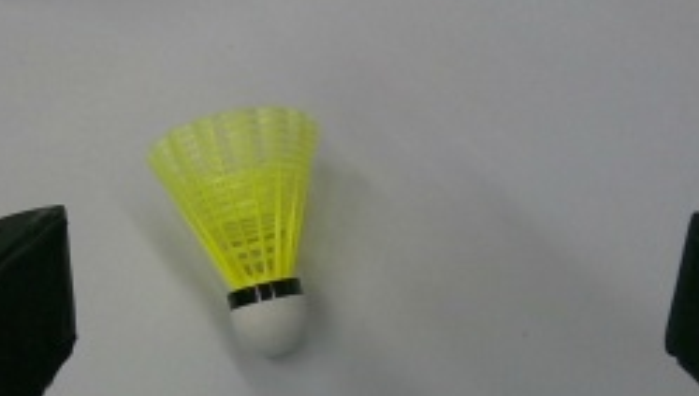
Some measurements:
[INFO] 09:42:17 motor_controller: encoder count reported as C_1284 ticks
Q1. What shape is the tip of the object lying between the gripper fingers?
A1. Rounded, like a dome

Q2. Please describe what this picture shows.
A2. A yellow shuttlecock with a white base and a black band lies on a plain grey surface, with dark gripper fingers at the left and right edges.

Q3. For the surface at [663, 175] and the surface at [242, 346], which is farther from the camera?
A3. The surface at [663, 175] sits farther back.

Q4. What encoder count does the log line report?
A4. The log line reports an encoder count of C_1284 ticks.

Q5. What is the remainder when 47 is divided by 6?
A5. The remainder is 5.

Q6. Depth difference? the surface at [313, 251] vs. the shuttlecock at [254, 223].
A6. 0.034 m more distance.

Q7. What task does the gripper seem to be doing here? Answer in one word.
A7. Grasping

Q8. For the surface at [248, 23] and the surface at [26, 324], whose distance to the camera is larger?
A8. Probably the surface at [248, 23].

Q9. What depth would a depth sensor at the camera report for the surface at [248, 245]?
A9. Close to 0.207 m.

